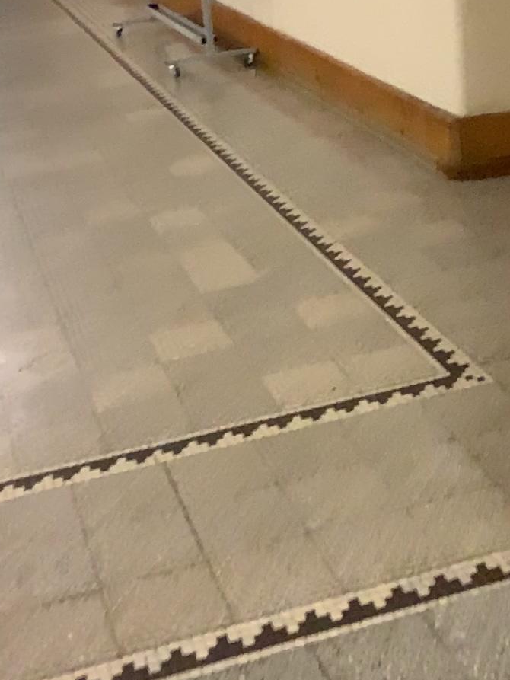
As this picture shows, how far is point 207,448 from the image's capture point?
2697 millimetres

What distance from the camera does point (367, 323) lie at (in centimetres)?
319

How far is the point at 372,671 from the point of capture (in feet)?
6.46

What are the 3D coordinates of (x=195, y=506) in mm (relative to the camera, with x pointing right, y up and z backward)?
(-119, -332, -2481)

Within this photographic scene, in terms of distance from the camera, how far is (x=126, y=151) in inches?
192

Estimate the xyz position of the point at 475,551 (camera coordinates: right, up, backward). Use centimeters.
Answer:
(40, -38, -223)

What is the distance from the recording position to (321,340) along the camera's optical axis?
313 centimetres

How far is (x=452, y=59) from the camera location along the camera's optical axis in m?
4.09

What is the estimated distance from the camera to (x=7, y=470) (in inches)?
106

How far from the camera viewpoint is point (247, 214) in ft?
13.4

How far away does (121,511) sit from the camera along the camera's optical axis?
98.1 inches

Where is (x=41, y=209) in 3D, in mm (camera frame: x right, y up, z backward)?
(-761, 469, -4334)
